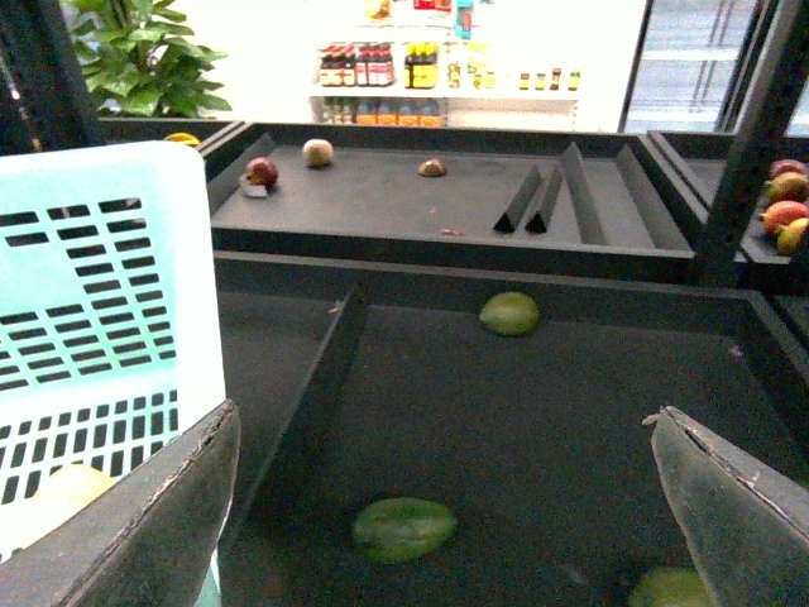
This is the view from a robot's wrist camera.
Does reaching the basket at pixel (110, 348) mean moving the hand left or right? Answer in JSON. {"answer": "left"}
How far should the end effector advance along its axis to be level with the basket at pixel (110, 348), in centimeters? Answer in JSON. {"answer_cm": 24.6}
